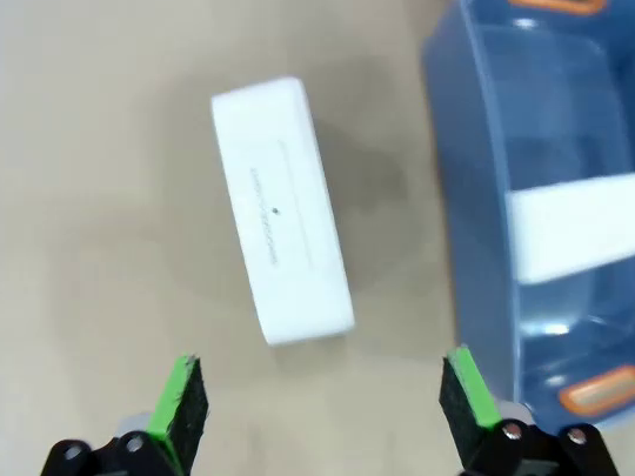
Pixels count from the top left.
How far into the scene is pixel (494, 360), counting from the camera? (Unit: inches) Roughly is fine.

Maybe 9 in.

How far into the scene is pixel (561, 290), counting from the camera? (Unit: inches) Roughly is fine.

Maybe 11 in.

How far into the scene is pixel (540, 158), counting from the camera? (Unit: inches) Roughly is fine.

Maybe 11 in.

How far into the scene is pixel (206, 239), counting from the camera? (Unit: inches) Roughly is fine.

Maybe 11 in.

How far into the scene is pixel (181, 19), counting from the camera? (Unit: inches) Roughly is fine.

Maybe 10 in.

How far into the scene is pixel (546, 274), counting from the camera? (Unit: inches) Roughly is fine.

Maybe 8 in.

